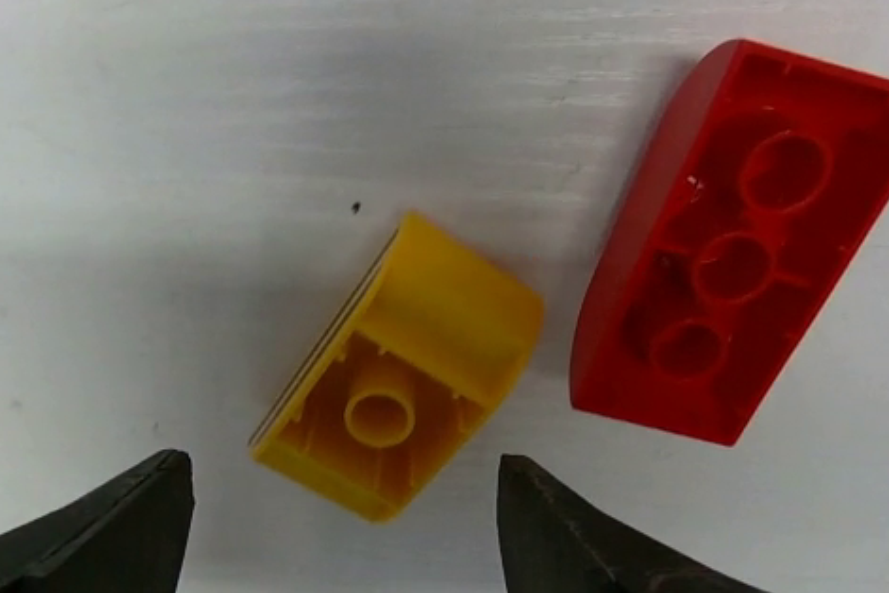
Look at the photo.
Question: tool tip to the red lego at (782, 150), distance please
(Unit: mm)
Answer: About 94 mm.

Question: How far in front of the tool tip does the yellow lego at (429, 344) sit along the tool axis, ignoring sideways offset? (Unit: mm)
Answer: About 9 mm.

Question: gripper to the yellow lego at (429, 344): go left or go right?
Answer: Right.

